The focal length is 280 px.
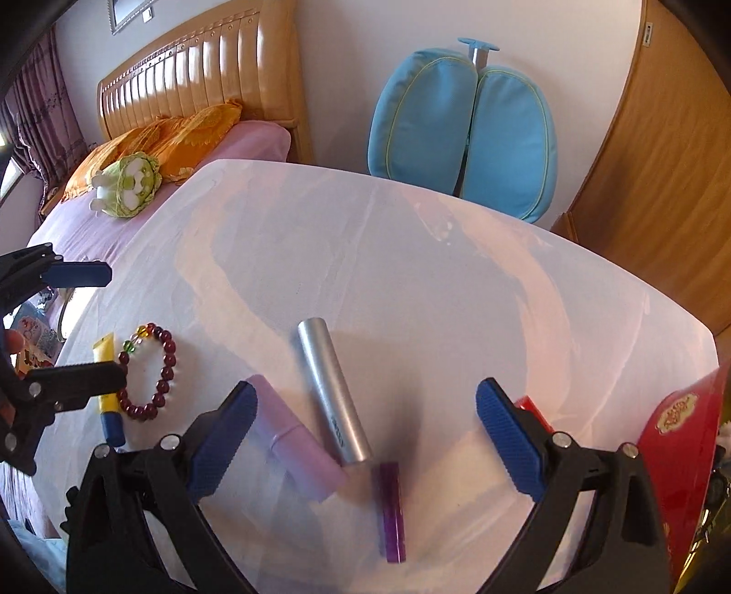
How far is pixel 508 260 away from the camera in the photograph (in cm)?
20.5

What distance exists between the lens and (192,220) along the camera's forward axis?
9.27 inches

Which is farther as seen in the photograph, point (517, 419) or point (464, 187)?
point (464, 187)

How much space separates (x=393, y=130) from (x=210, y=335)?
1.765ft

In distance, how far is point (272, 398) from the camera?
135 mm

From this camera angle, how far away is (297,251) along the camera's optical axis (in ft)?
0.685

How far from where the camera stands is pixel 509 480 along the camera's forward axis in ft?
0.404

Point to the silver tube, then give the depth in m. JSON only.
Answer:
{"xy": [334, 393], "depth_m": 0.139}

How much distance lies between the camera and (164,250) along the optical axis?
215 mm

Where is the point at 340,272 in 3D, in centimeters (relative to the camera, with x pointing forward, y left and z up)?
(19.8, 2.0, 2.3)

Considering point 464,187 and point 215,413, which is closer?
point 215,413

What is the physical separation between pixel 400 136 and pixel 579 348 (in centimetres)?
53.3

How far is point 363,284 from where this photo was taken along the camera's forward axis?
0.192 m

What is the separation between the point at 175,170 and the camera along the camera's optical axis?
0.653 metres

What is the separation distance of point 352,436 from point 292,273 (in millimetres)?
122

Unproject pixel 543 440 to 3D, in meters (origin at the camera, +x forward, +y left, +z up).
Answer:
(0.067, -0.055, -0.042)

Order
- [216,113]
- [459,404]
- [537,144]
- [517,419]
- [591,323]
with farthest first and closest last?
1. [216,113]
2. [537,144]
3. [591,323]
4. [459,404]
5. [517,419]

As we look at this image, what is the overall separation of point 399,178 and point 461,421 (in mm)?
561
